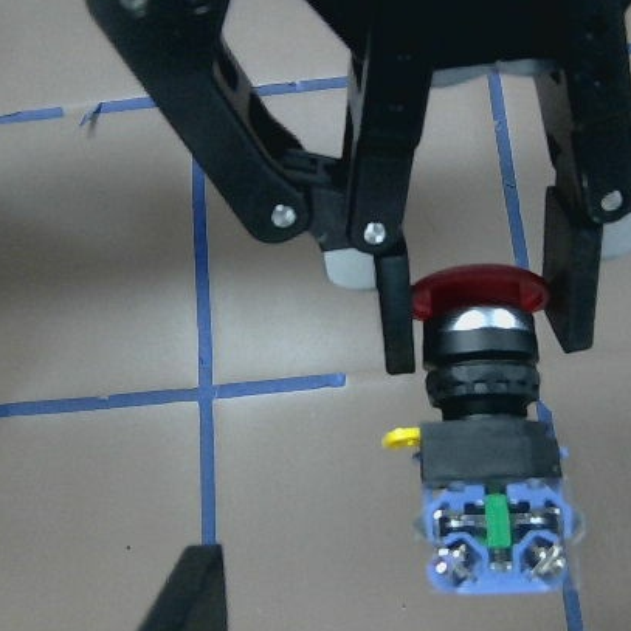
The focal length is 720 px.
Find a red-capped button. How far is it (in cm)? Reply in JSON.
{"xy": [453, 289], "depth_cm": 17.1}
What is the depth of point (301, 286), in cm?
53.8
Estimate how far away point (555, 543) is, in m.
0.147
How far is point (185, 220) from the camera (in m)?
0.557
